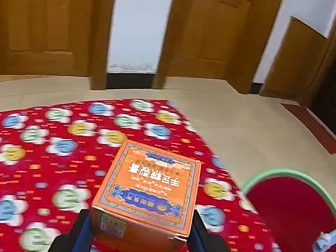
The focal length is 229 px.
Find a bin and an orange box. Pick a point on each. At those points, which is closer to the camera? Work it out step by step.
Bin: at (290, 214), depth ≈ 39.1 cm
Orange box: at (150, 198), depth ≈ 10.1 cm
Compare the depths: 10.1 < 39.1
Closer: orange box
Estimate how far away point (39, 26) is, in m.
1.288
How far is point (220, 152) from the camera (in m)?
1.237
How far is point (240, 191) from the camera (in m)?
0.285
